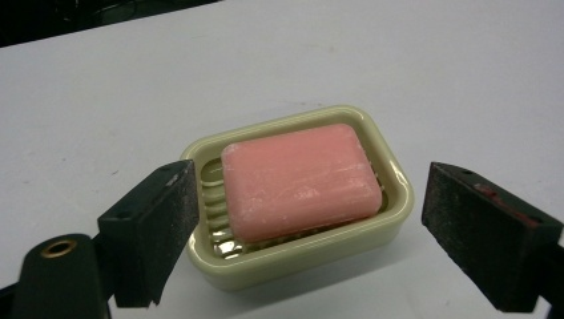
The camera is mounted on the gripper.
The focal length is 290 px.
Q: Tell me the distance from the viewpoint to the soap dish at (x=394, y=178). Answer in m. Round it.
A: 0.16
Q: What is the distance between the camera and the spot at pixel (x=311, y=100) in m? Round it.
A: 0.23
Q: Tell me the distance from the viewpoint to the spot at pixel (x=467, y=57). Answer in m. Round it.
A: 0.25
